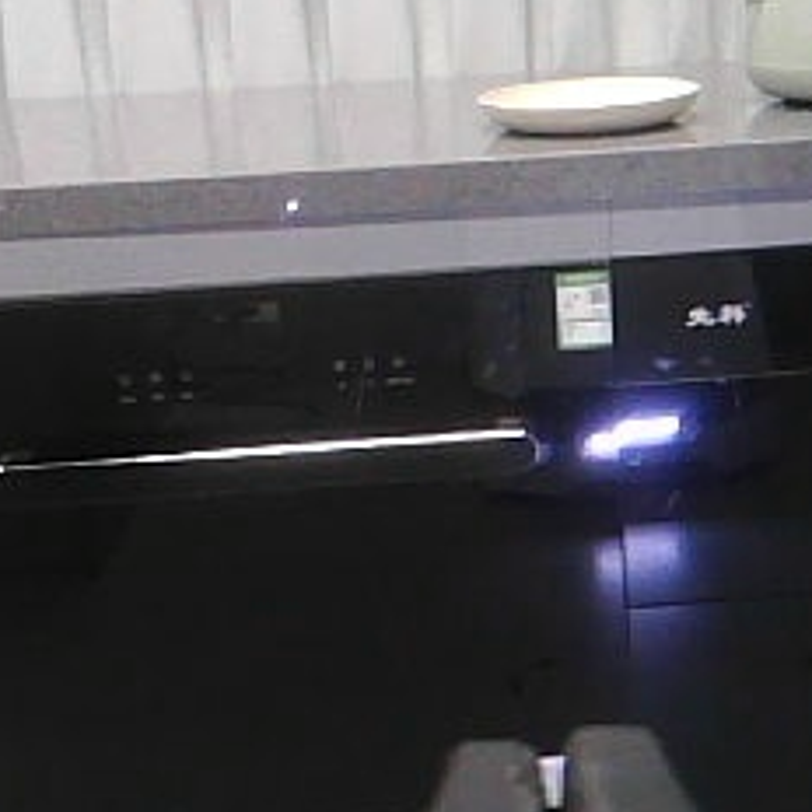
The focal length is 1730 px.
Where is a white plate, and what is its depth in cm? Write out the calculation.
Location: (589, 103)
Edges: (481, 105), (687, 105)
Span in the image = 687 − 481 = 206 px
Actual span ≈ 17.7 cm
Depth = focal length × actual span / span in the image = 1730 × 17.7 / 206 = 148.6 cm
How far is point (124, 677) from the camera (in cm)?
148.7
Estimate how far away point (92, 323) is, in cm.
139.9
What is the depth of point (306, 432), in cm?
143.9
